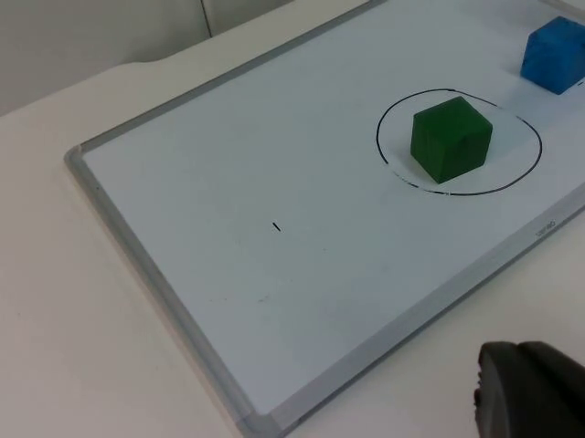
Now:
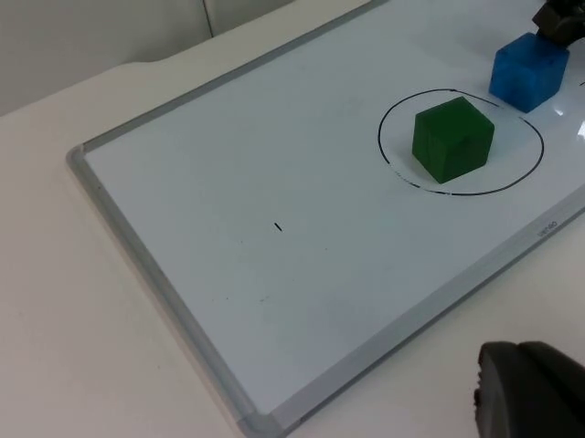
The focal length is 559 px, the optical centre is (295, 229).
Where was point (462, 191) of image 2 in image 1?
[461, 191]
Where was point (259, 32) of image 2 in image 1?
[257, 32]
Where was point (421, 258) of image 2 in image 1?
[420, 258]
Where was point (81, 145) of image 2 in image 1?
[79, 146]
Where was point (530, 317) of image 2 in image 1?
[529, 317]
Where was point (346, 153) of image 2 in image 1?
[345, 153]
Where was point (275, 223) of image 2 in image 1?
[274, 223]
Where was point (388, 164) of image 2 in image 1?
[387, 164]
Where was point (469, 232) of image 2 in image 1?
[467, 232]
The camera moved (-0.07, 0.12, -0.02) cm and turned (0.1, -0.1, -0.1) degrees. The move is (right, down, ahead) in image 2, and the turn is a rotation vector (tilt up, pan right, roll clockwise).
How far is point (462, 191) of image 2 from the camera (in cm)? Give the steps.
Same point in image 1: (461, 191)
Lens distortion: small
With the camera's turn undone = (461, 191) rotated by (-0.1, 0.1, 0.1) degrees = (462, 192)
Parallax in y = 192 - 191 = 1 px, too small to triangulate
Estimated depth ≈ 50.8 cm
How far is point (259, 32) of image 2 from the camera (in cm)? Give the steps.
Same point in image 1: (257, 32)
Lens distortion: small
With the camera's turn undone = (257, 32) rotated by (-0.1, 0.1, 0.1) degrees = (258, 33)
Parallax in x = 258 - 259 = -1 px, too small to triangulate
Estimated depth ≈ 73.0 cm
